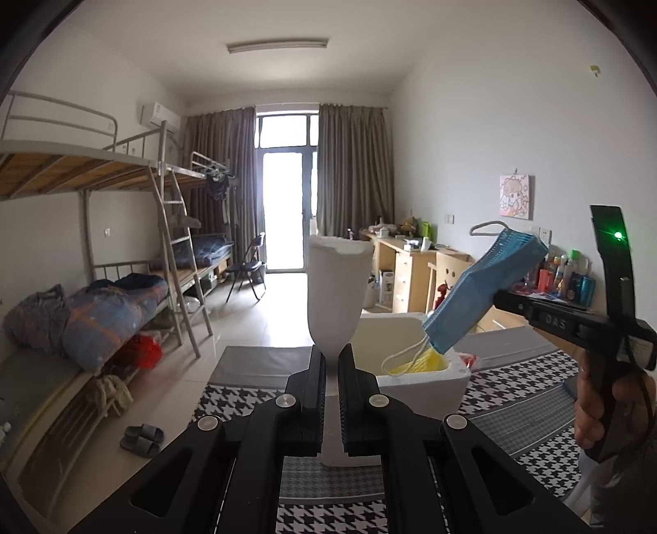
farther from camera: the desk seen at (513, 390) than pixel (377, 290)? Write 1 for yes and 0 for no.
0
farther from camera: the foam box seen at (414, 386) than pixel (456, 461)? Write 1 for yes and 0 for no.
1
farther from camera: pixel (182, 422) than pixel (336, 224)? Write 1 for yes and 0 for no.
0
